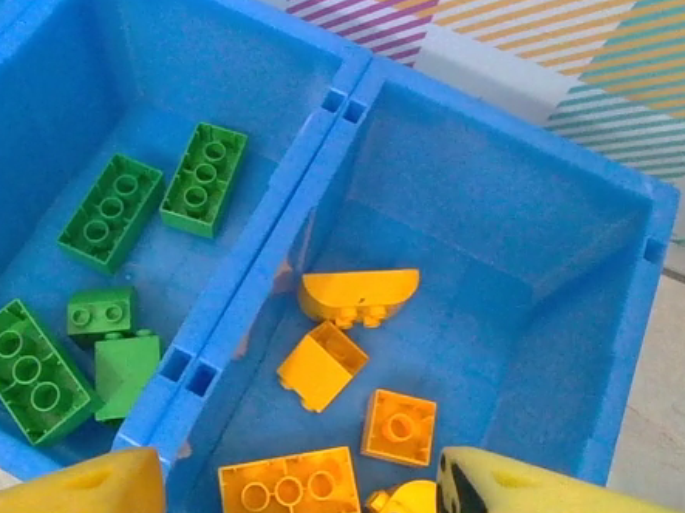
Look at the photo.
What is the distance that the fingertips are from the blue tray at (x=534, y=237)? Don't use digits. twenty-seven centimetres
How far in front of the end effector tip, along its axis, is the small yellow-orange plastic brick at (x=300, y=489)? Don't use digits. fourteen centimetres
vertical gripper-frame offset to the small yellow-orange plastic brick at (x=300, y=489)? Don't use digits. sixteen centimetres down
